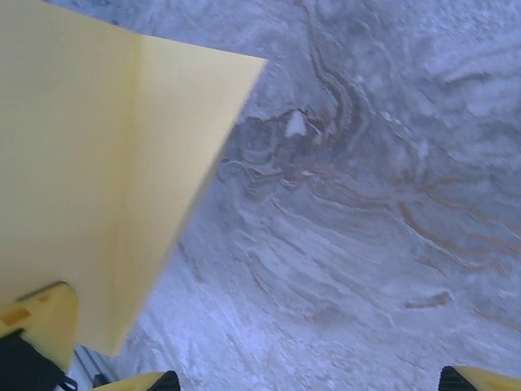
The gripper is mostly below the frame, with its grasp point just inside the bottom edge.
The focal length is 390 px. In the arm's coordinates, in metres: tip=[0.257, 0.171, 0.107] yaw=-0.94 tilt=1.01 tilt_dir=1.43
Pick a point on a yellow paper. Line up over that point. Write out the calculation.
Yellow paper: pixel (110, 120)
Spot straight below the gripper: (490, 355)
Error right in the picture ≈ -0.114 m
Error up in the picture ≈ 0.110 m
Picture right, in the arm's axes = (cos(yaw), sin(yaw)) = (cos(-0.94), sin(-0.94)) = (0.590, -0.808)
Picture up, in the arm's axes = (-sin(yaw), cos(yaw)) = (0.808, 0.590)
Move = error right × picture right + error up × picture up = -0.114 × (0.590, -0.808) + 0.110 × (0.808, 0.590) = (0.022, 0.157) m
New position = tip + move = (0.257, 0.171) + (0.022, 0.157) = (0.279, 0.328) m
Distance to move = √(0.022² + 0.157²) = 0.159 m
Lined up before the move (within 0.02 m)? 0.159 ≥ 0.02, so no
